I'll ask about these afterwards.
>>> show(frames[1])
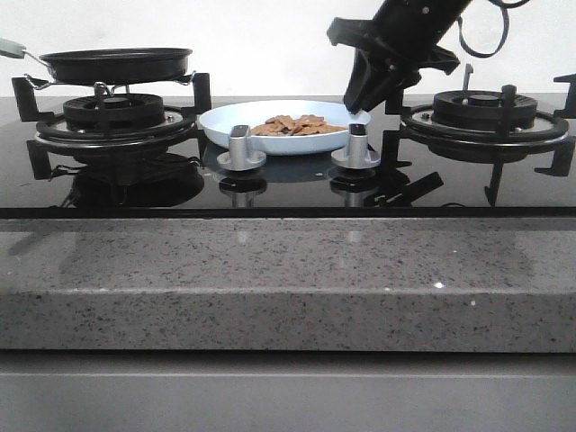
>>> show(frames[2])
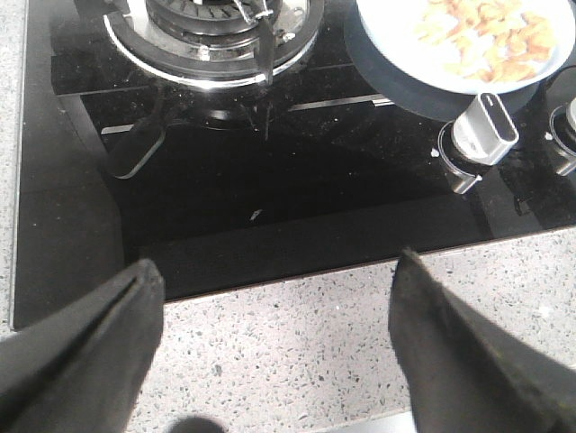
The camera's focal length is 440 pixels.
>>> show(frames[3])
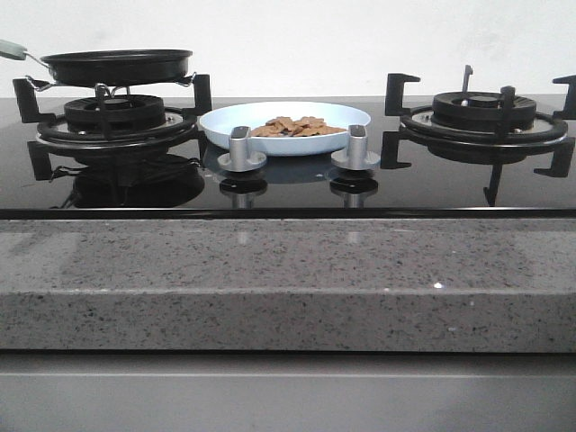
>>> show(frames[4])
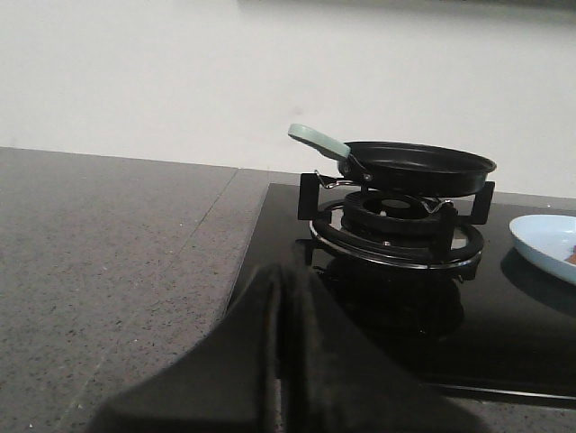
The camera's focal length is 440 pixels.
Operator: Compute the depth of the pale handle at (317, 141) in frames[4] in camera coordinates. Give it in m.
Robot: roughly 0.366m
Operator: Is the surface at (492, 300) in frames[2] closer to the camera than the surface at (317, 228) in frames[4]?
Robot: yes
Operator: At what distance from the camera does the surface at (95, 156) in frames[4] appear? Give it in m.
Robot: roughly 0.761m
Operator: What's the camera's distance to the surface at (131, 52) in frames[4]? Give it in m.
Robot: roughly 0.701m
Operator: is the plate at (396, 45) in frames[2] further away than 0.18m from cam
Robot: yes
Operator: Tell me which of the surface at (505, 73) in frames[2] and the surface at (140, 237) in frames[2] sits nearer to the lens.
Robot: the surface at (140, 237) in frames[2]
